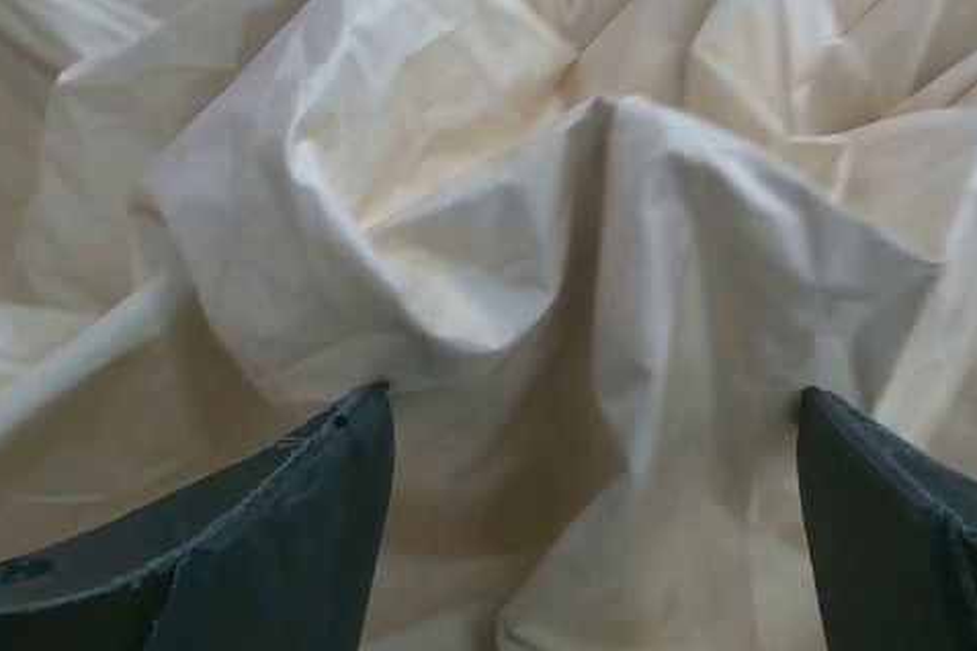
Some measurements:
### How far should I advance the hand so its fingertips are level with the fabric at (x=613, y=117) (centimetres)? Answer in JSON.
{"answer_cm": 2.6}

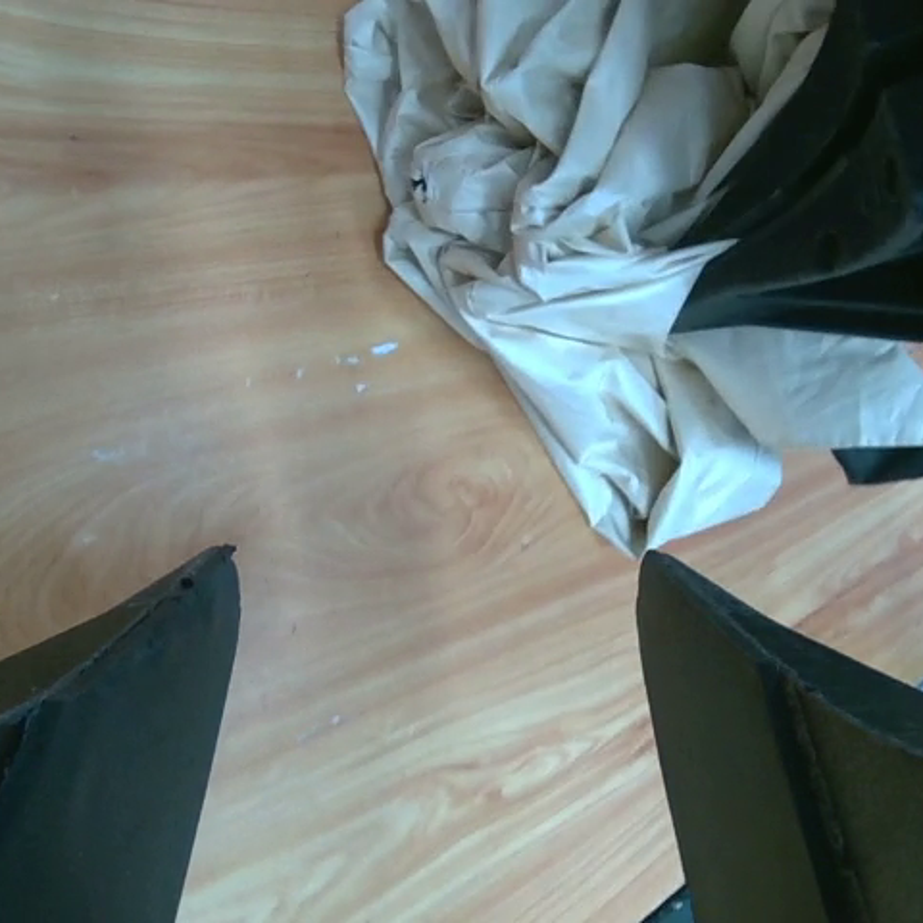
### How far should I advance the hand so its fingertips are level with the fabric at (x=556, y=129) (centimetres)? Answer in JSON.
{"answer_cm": 10.3}

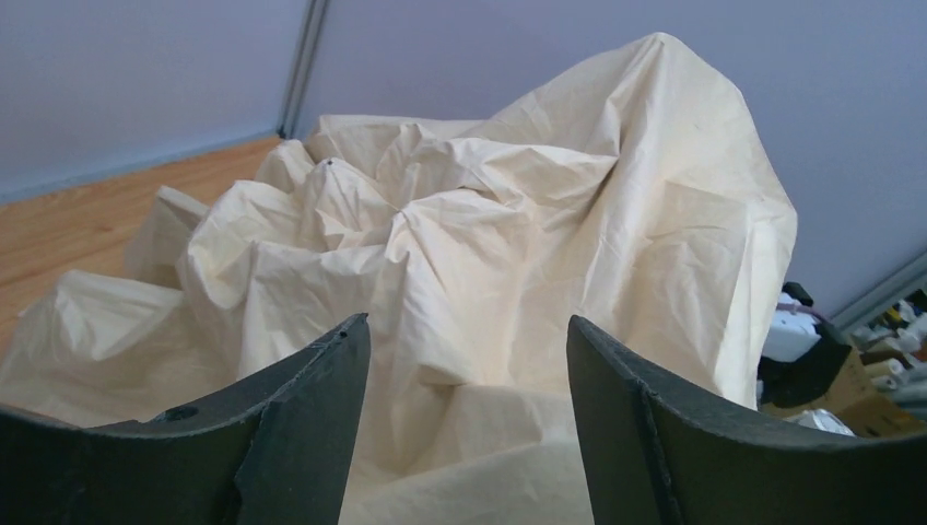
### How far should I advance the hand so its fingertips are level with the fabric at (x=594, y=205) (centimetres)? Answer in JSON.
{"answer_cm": 14.2}

